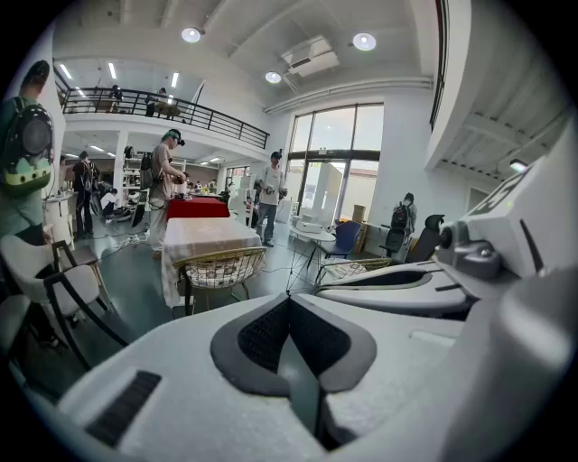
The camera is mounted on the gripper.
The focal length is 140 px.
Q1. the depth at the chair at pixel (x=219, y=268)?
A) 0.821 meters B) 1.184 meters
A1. A) 0.821 meters

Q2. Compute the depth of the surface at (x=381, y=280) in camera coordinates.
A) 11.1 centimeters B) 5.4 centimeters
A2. A) 11.1 centimeters

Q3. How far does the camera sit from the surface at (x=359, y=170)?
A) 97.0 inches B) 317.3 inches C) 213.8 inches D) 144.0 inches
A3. D) 144.0 inches

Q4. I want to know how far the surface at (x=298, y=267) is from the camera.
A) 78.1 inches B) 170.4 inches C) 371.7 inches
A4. A) 78.1 inches

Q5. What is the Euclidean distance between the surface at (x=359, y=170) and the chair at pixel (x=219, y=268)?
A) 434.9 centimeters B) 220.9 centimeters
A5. A) 434.9 centimeters

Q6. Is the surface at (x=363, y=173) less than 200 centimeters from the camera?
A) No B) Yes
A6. A) No

